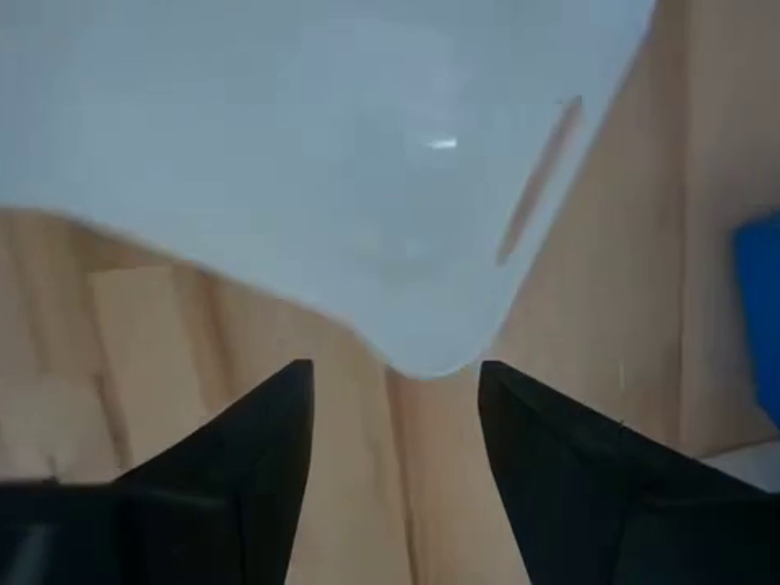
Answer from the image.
<question>Suppose the plank near <753, 38> and a cup placed at the exact middle of the image trade positions. Which way does the cup travel, right or left?</question>
<answer>right</answer>
<question>If this photo were placed immediately to the right of another photo, would the plank near <753, 38> be closer to the join than to this photo's outer edge?</question>
<answer>no</answer>
